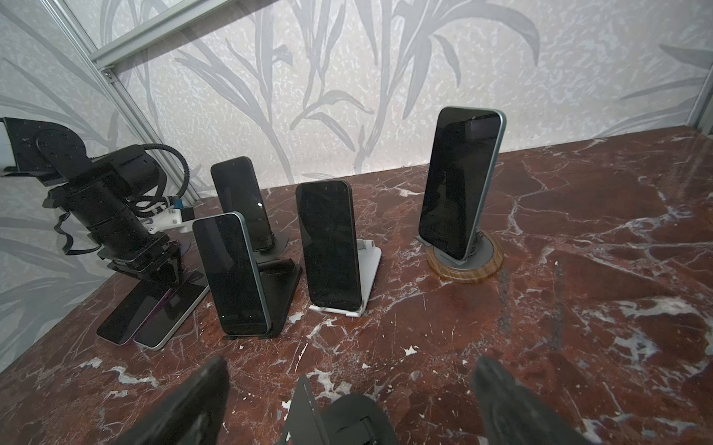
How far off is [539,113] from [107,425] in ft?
2.634

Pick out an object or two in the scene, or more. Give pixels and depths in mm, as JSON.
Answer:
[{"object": "small black stand", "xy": [335, 416], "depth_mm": 239}]

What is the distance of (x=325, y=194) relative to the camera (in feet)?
0.926

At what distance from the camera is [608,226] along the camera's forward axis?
30.7 centimetres

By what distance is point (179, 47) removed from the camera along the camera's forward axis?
58.5cm

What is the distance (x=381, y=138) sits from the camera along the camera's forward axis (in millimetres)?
589

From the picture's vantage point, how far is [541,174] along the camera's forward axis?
41.4cm

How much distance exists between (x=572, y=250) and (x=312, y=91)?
1.768ft

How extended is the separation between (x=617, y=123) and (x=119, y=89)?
114.1cm

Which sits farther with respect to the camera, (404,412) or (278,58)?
(278,58)

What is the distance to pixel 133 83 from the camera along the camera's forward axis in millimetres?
671

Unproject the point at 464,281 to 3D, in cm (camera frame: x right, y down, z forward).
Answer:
(14.3, 6.6, 30.5)

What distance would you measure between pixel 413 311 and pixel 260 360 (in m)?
0.196

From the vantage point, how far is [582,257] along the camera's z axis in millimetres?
286

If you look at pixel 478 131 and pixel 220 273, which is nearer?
pixel 478 131

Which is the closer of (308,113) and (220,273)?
(220,273)

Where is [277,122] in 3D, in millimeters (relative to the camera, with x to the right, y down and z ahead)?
(-177, -241, 635)

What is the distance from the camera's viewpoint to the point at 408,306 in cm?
30.6
